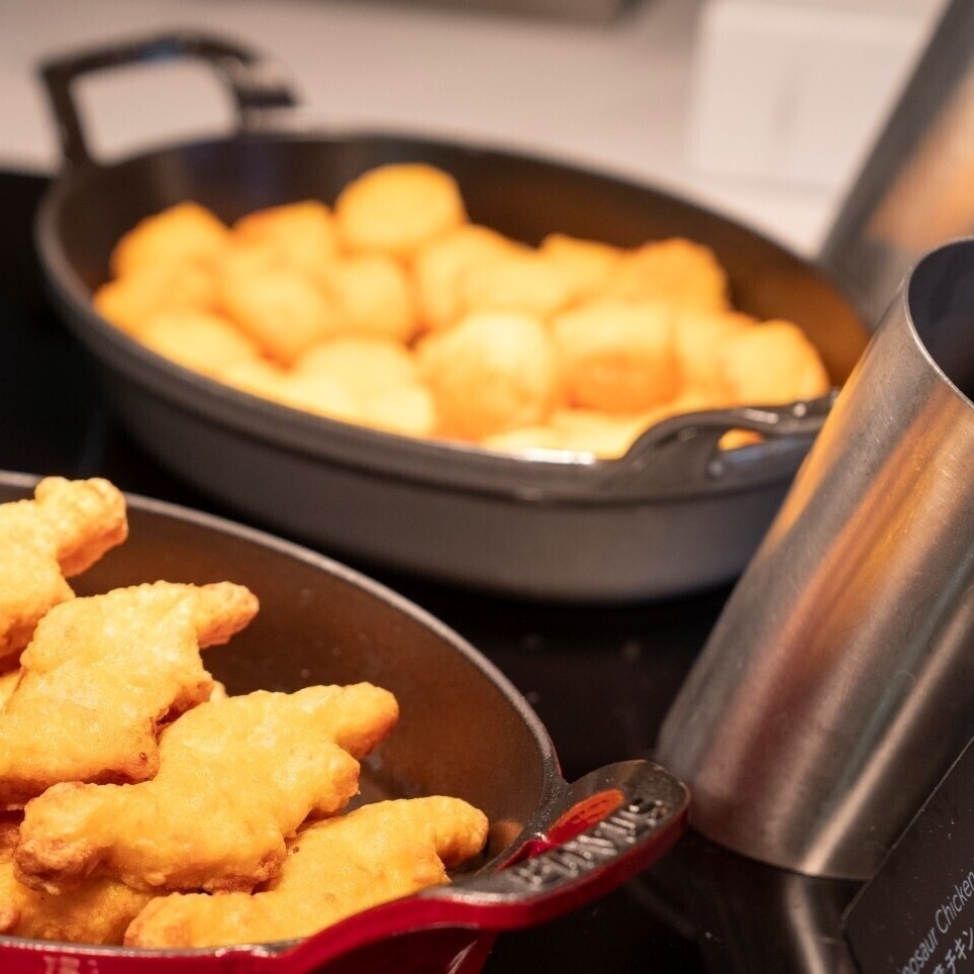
As the crow flies, the dinosaur-shaped chicken nugget located at column 209, row 793 to the red pan handle located at column 534, row 874 is 6.8 cm.
The distance from the camera to the dinosaur-shaped chicken nugget located at column 209, row 793 is 52.4 cm.
